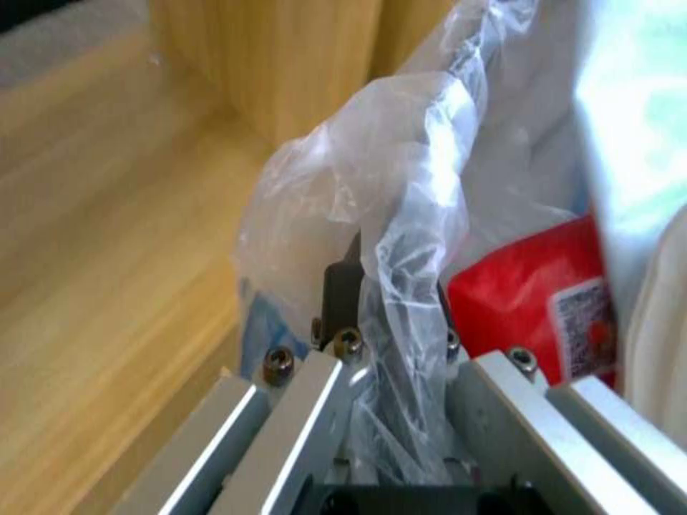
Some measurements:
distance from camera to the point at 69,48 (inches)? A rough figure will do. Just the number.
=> 23
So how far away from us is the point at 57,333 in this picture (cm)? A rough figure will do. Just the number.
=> 34
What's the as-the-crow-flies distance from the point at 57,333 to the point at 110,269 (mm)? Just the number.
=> 65
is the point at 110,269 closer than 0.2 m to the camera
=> Nope.
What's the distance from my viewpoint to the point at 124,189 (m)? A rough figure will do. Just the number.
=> 0.41
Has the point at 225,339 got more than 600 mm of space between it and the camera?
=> Nope.
